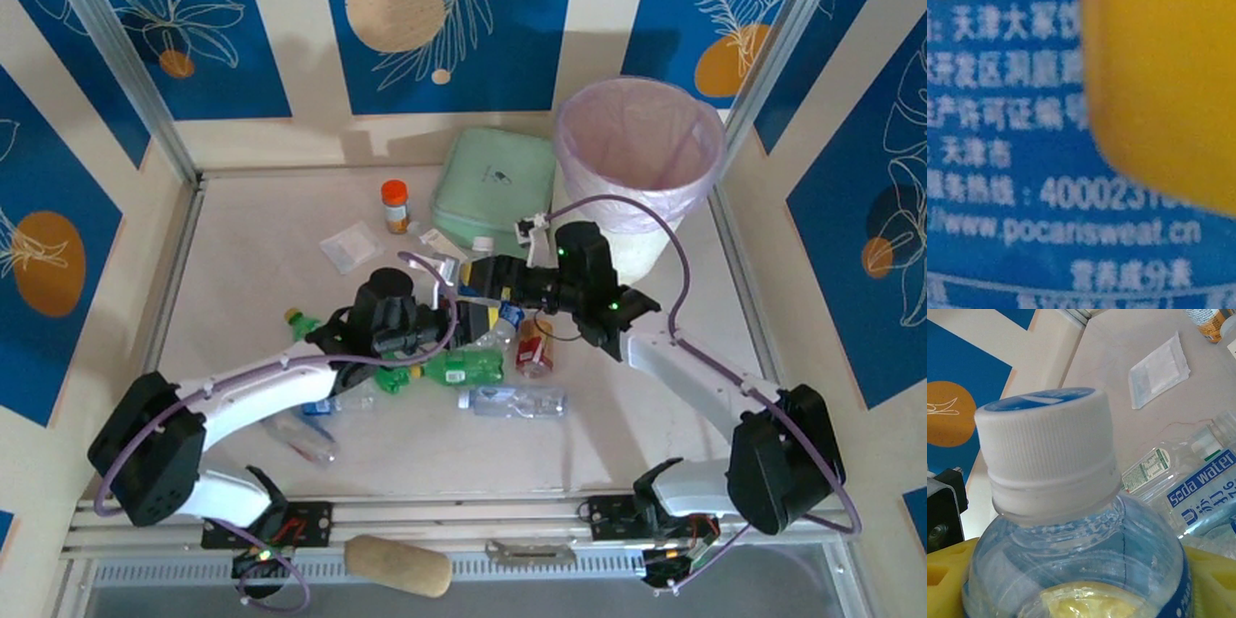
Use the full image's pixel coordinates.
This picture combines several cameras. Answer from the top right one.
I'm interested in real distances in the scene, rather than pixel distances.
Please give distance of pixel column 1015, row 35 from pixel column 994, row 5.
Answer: ~0.003 meters
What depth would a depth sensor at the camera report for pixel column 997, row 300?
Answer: ~0.054 meters
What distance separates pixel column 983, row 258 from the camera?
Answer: ~0.054 meters
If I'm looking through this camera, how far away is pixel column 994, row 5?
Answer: ~0.051 meters
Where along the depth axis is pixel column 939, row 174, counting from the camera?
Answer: ~0.055 meters
